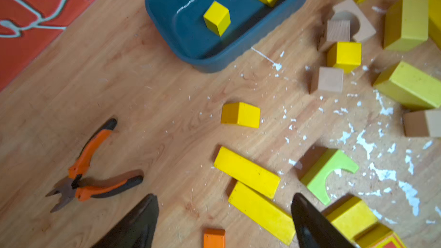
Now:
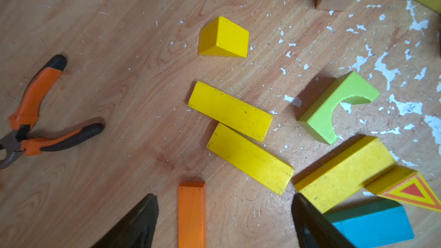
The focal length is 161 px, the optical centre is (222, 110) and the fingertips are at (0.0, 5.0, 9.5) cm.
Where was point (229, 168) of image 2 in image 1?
[245, 219]
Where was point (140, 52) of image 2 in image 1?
[176, 119]
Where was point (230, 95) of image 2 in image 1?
[246, 157]
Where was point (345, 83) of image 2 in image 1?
[334, 157]
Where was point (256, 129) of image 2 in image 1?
[267, 188]
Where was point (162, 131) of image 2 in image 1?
[191, 184]
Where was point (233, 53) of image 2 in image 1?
[248, 126]
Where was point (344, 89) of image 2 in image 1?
[333, 162]
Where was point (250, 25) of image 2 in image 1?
[261, 103]
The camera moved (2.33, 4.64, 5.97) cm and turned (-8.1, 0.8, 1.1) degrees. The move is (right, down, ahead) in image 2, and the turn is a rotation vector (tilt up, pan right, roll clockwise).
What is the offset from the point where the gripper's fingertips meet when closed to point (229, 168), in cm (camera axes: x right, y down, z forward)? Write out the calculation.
Match in image 1: (245, 219)
Lens distortion: small, but non-square pixels can throw off triangulation
Depth ≈ 18.6 cm
Right of the camera ≈ 0.8 cm
Down from the camera ≈ 6.3 cm
From the fingertips = (right, down, depth) - fingertips = (0.8, 6.3, 18.6) - (0.0, 5.0, 9.5) = (0.8, 1.3, 9.1) cm
Is that point where the fingertips would close? no
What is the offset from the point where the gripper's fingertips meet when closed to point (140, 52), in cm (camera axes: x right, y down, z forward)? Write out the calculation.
Match in image 1: (176, 119)
Lens distortion: small, but non-square pixels can throw off triangulation
Depth ≈ 20.5 cm
Right of the camera ≈ -10.5 cm
Down from the camera ≈ -6.9 cm
From the fingertips = (right, down, depth) - fingertips = (-10.5, -6.9, 20.5) - (0.0, 5.0, 9.5) = (-10.5, -11.9, 11.0) cm
Is that point where the fingertips would close? no
